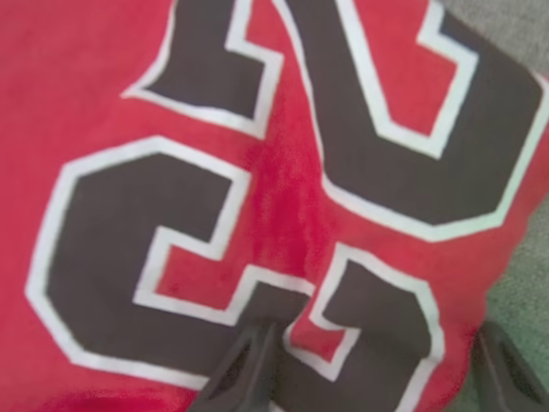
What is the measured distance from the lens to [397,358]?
80 mm

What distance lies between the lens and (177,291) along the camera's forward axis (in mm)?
90

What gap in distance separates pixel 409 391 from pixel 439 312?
0.049 feet

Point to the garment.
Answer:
(34, 142)

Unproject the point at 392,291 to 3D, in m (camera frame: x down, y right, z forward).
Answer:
(0.014, 0.019, 0.076)

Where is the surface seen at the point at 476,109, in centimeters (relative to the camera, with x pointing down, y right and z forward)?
(-1.5, 3.1, 7.2)

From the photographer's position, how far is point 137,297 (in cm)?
9.0

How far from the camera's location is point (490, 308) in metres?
0.087

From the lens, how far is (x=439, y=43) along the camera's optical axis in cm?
7.1

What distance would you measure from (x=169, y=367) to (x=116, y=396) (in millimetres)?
11

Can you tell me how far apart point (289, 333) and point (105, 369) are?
0.105ft

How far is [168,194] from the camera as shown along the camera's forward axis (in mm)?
89

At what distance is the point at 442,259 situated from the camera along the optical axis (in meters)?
0.073

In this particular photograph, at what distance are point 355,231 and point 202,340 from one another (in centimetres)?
3.6

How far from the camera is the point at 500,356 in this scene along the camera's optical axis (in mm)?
78

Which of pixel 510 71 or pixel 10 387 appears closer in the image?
pixel 510 71
